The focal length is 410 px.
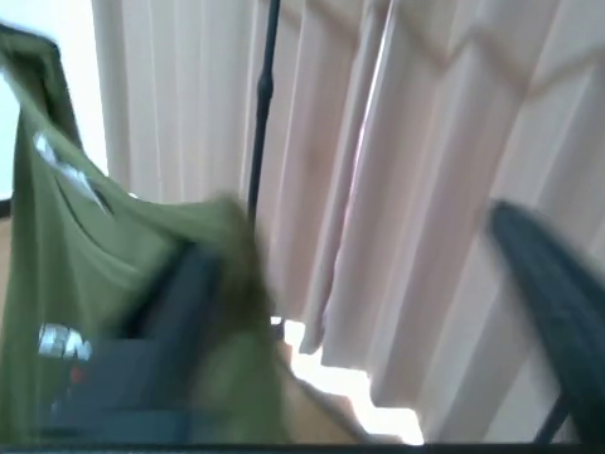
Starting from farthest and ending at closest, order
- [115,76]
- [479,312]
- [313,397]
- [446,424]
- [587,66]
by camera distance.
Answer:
[115,76] > [313,397] > [446,424] > [479,312] > [587,66]

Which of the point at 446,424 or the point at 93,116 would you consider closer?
the point at 446,424

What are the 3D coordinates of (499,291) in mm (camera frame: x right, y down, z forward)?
(376, 123, 756)

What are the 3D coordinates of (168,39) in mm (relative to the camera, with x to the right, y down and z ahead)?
(-436, -615, 1382)

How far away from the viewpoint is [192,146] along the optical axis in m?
1.460

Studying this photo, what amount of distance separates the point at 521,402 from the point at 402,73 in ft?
2.378

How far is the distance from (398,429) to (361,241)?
20.89 inches

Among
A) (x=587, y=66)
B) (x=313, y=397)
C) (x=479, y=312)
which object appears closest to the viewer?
(x=587, y=66)

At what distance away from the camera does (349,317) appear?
1112mm

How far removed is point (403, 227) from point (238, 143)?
62.5 centimetres

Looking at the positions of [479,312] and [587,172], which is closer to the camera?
[587,172]

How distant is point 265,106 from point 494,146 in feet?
1.527

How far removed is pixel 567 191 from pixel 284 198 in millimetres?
696

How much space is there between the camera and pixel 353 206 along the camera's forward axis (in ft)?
3.161

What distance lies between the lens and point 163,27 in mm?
1388

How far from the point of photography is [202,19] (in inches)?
47.58

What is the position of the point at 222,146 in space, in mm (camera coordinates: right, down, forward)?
(-252, -257, 1346)

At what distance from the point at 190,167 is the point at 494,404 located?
47.39 inches

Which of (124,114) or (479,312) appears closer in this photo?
(479,312)

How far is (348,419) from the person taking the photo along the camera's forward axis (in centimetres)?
110.8

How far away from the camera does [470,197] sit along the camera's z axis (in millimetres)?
789

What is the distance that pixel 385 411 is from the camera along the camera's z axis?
1117mm

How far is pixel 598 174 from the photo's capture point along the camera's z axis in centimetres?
61.5
